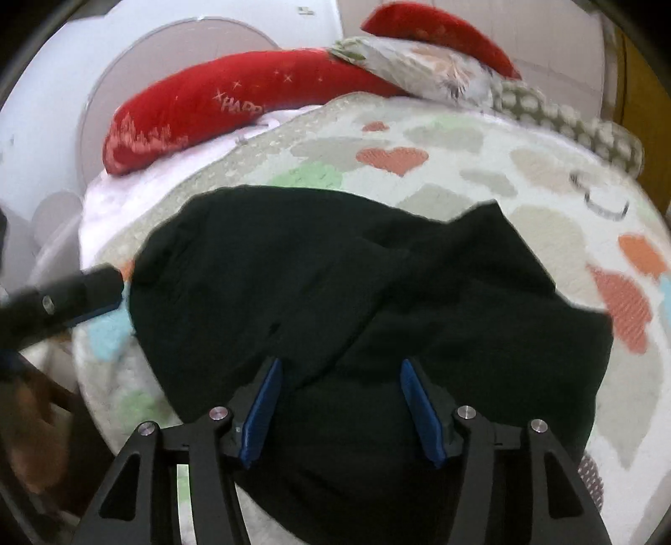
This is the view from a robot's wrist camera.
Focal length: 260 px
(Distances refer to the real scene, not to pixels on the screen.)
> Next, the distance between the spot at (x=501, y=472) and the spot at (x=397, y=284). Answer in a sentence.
The spot at (x=397, y=284) lies at a distance from the spot at (x=501, y=472) of about 4.0 inches.
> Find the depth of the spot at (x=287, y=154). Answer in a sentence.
From the lens, the spot at (x=287, y=154) is about 13.1 inches away.
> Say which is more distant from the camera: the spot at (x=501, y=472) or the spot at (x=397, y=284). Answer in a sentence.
Seen from the camera, of the spot at (x=501, y=472) and the spot at (x=397, y=284) the further one is the spot at (x=397, y=284).
